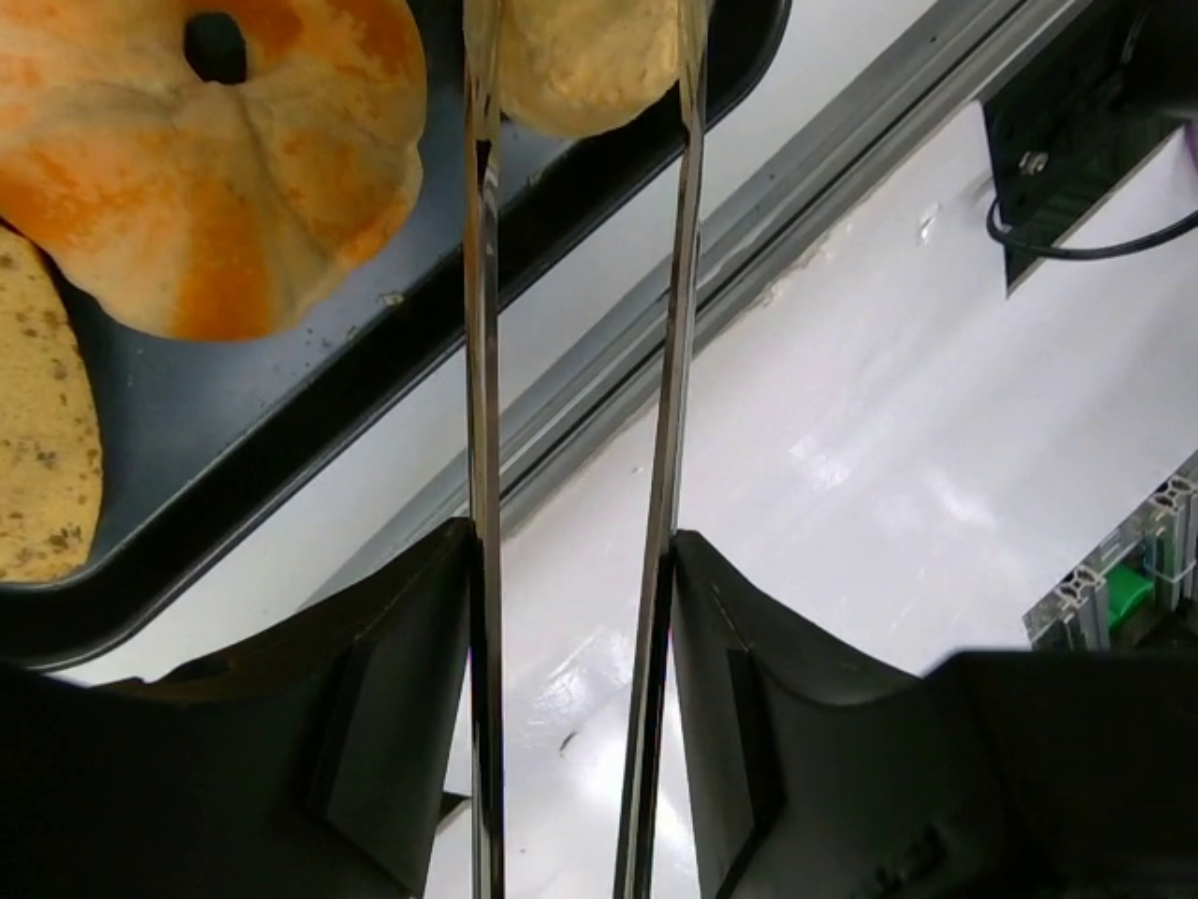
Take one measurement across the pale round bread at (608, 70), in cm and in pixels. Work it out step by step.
Real size ≈ 5.2 cm
Opposite edges: (498, 70), (678, 70)
Apparent size = 678 - 498 = 180 px
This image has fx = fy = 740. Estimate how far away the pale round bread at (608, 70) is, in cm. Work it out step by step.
Distance = focal length * real size / apparent size = 740 * 5.2 / 180 = 21.4 cm
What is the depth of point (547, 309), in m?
0.276
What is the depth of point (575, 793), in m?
0.450
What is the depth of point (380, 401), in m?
0.238
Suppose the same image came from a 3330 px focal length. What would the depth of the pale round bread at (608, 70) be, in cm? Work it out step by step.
Distance = focal length * real size / apparent size = 3330 * 5.2 / 180 = 96.2 cm
